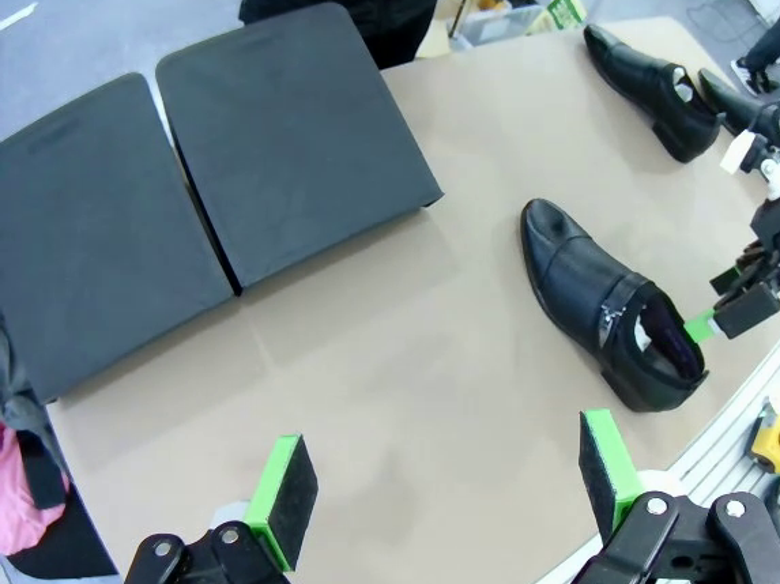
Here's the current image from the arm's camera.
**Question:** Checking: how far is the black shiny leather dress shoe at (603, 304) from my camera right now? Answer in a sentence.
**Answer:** The z-distance from the camera to the black shiny leather dress shoe at (603, 304) is 47.5 centimetres.

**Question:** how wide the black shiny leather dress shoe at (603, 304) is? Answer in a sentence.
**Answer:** For the black shiny leather dress shoe at (603, 304), the width is 9.8 centimetres.

